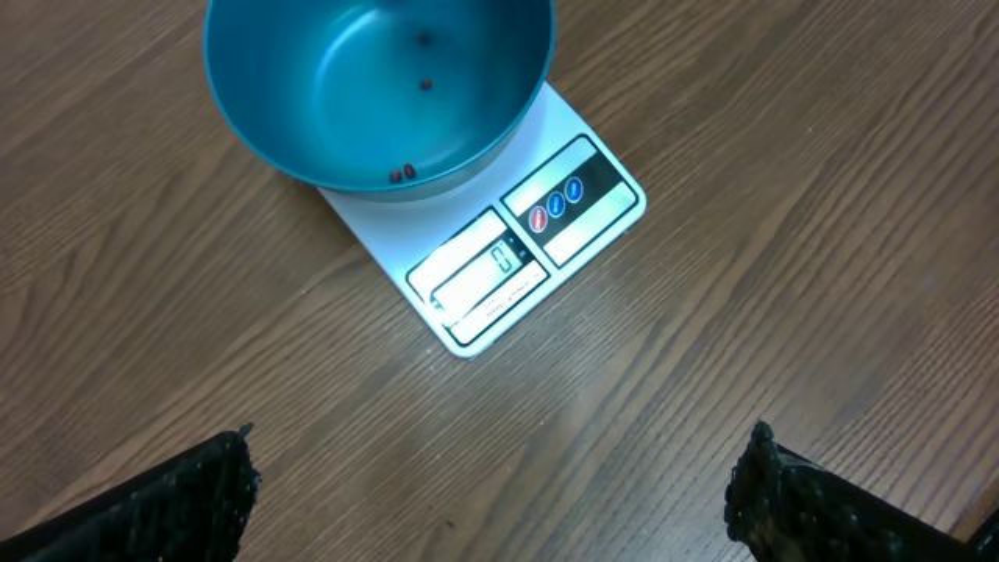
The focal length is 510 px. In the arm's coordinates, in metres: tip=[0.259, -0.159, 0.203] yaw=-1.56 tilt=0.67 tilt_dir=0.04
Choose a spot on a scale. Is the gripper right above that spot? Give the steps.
Scale: pixel (476, 248)
Where the gripper would land: (506, 414)
Gap right in the picture ≈ -0.018 m
Gap up in the picture ≈ 0.096 m
Picture right, in the arm's axes = (cos(yaw), sin(yaw)) = (cos(-1.56), sin(-1.56)) = (0.011, -1.000)
Picture up, in the arm's axes = (-sin(yaw), cos(yaw)) = (1.000, 0.011)
Move = gap right × picture right + gap up × picture up = -0.018 × (0.011, -1.000) + 0.096 × (1.000, 0.011) = (0.096, 0.019) m
Target = tip + move = (0.259, -0.159) + (0.096, 0.019) = (0.355, -0.140) m
Distance to move = √(0.096² + 0.019²) = 0.098 m
Lined up (within 0.02 m)? 0.098 ≥ 0.02, so no
